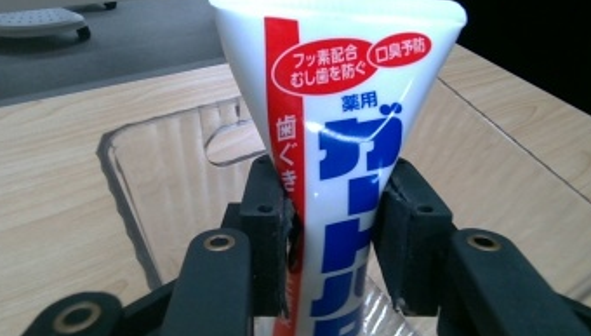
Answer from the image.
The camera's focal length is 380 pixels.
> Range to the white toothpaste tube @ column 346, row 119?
79 millimetres.
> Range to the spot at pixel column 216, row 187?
238 millimetres.
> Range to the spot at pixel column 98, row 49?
1483 millimetres.
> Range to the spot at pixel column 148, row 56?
1486 millimetres.
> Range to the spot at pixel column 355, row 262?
90 millimetres.
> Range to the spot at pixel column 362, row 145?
81 millimetres.
